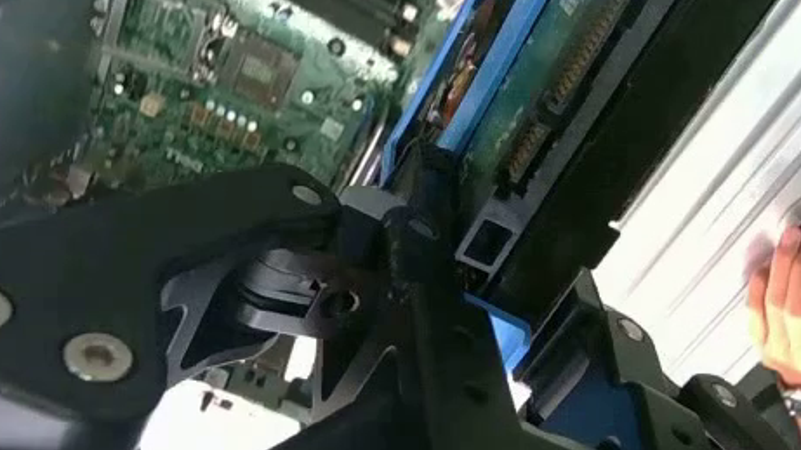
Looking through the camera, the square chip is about 17 inches away.
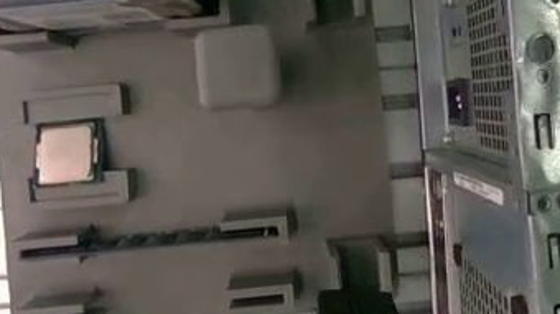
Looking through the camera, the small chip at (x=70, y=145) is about 14 inches away.
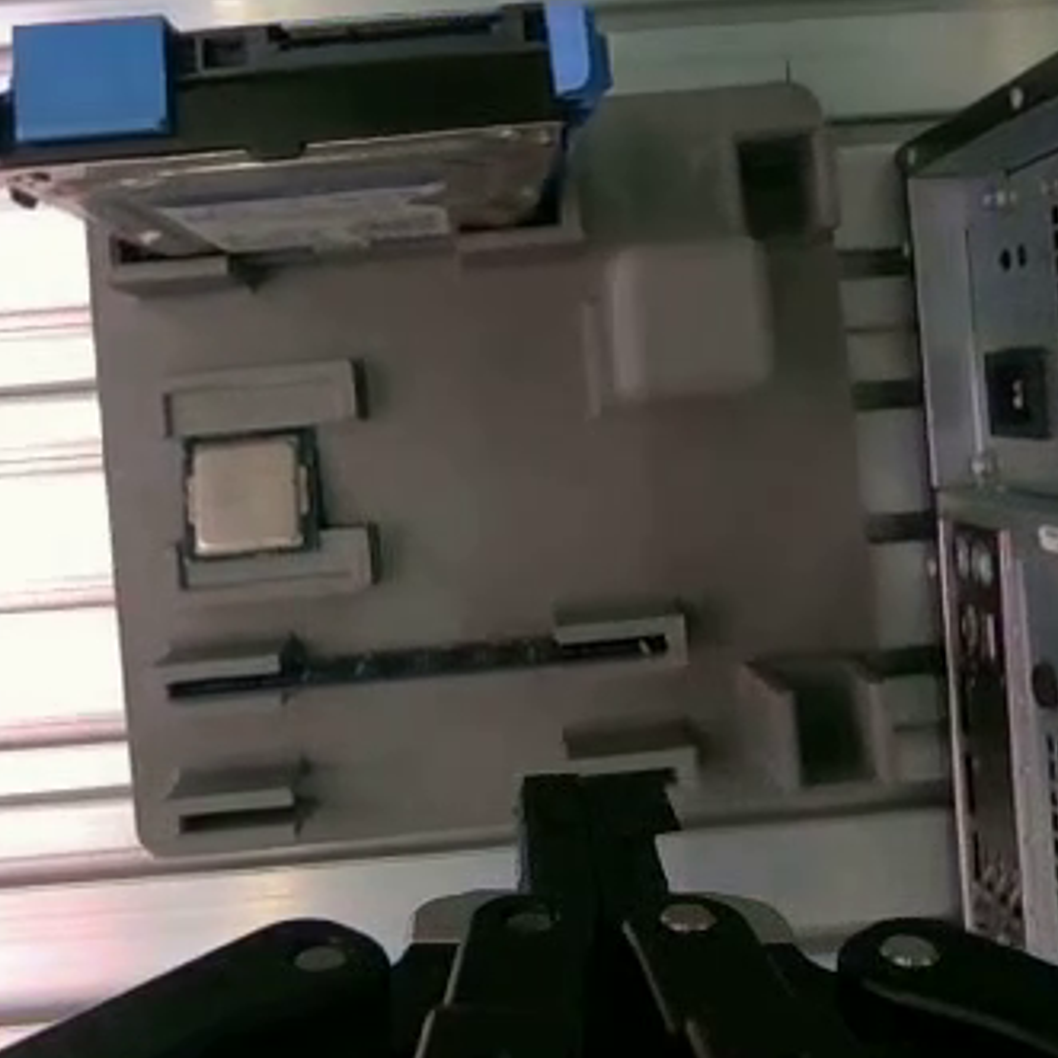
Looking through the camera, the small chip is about 14 inches away.
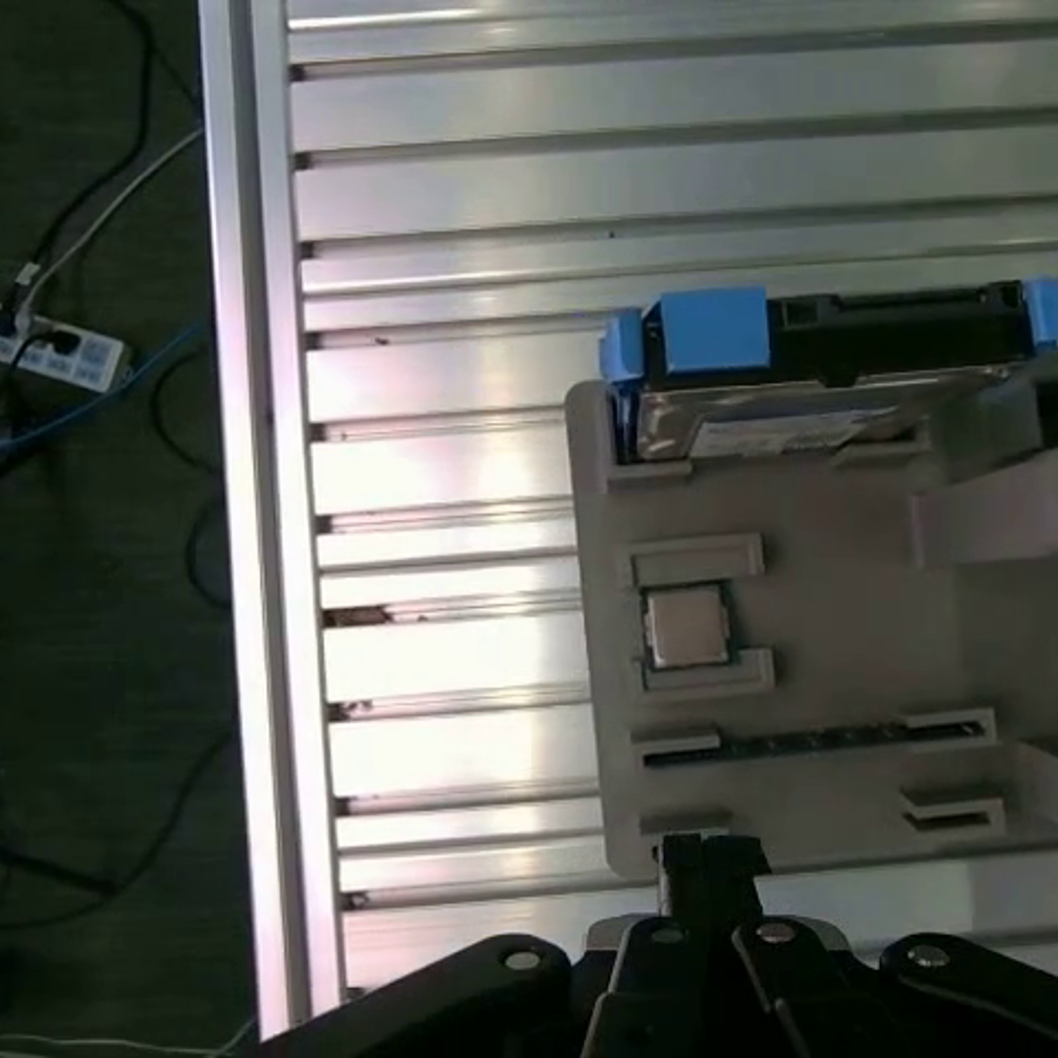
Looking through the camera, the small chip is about 14 inches away.
